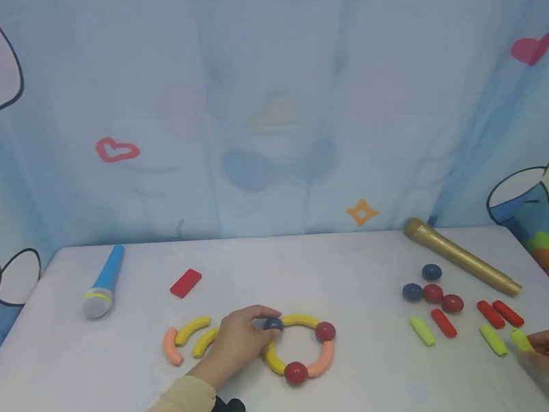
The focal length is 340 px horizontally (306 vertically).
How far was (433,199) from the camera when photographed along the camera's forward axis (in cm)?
71.0

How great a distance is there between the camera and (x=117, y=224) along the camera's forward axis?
717 mm

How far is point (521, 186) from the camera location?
2.230 ft

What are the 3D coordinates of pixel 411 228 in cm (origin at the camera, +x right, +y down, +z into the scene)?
(28.9, 5.3, 71.2)

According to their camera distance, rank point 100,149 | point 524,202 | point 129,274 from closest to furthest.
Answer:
1. point 100,149
2. point 129,274
3. point 524,202

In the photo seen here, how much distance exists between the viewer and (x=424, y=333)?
22.09 inches

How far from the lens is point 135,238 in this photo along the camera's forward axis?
30.11 inches

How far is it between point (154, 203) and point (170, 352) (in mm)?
315

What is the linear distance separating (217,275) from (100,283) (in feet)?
0.728

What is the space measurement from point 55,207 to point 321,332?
55.4cm

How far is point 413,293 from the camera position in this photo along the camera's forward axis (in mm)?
609

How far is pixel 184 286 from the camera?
2.121ft

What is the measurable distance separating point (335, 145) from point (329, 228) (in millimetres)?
262

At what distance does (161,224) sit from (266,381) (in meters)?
0.416

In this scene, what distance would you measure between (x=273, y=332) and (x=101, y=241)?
45.5 cm

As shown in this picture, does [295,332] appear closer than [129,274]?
Yes

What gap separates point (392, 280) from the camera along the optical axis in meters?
0.660

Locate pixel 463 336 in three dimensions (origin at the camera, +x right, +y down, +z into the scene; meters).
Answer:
(0.311, 0.239, 0.559)

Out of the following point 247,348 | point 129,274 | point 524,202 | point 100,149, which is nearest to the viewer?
point 247,348

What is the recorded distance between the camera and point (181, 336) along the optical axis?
568mm

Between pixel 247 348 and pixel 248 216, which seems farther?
pixel 248 216

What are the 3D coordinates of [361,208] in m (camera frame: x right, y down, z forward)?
(0.180, 0.005, 0.700)

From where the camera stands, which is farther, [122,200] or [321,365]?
[122,200]
